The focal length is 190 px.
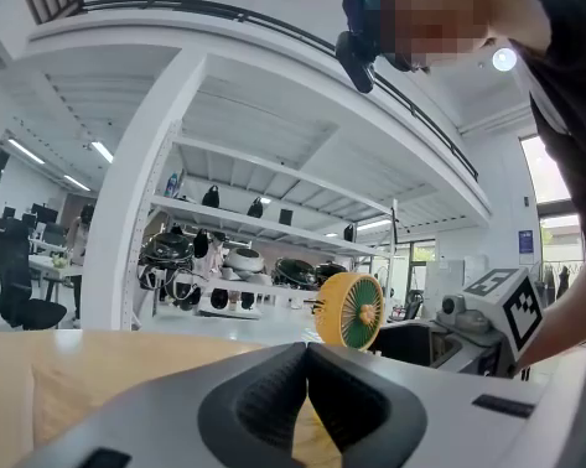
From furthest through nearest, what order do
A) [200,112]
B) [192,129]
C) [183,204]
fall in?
[192,129], [200,112], [183,204]

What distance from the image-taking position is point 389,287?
1524 millimetres

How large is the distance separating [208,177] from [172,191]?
1.848 ft

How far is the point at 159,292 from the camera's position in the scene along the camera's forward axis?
1.348 m

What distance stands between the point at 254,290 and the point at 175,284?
46.8 cm

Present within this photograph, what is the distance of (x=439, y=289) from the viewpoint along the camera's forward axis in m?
3.287

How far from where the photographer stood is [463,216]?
3292 millimetres

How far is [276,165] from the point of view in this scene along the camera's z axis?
4.239 feet

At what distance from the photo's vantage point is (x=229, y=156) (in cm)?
119.0

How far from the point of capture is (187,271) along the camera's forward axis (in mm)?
1046

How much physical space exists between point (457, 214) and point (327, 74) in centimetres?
400.3

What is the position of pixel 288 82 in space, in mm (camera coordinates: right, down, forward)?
(-57, -1262, 1342)

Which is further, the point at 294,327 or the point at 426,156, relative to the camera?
the point at 426,156

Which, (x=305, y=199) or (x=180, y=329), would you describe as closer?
(x=180, y=329)

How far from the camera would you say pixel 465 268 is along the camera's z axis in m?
2.965

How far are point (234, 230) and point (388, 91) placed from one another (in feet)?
9.049

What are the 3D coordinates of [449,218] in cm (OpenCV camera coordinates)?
(369.5, -43.2, 364.6)
